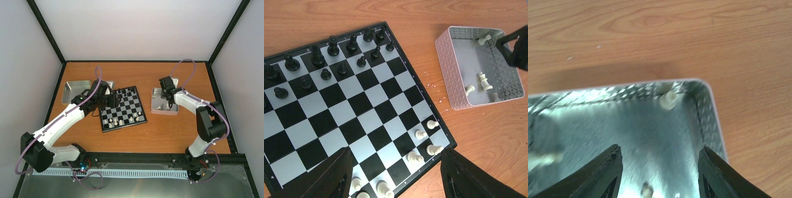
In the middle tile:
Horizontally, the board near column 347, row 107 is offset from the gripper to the left.
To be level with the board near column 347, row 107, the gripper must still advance 15.5 centimetres.
